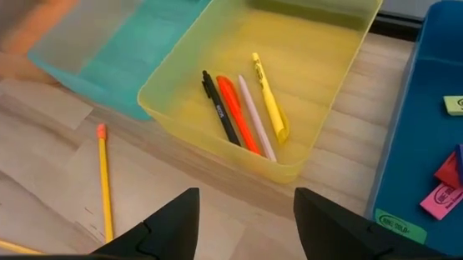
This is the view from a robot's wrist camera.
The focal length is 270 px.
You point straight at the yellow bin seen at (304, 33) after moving 4 inches to the right and 3 inches up.
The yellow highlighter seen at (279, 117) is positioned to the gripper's right.
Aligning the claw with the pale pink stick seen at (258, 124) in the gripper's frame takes 1 inch to the right and 1 inch down.
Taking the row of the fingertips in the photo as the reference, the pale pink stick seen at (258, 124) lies above it.
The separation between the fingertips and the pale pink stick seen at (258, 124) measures 8 inches.
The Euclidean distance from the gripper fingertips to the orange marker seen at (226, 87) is 10 inches.
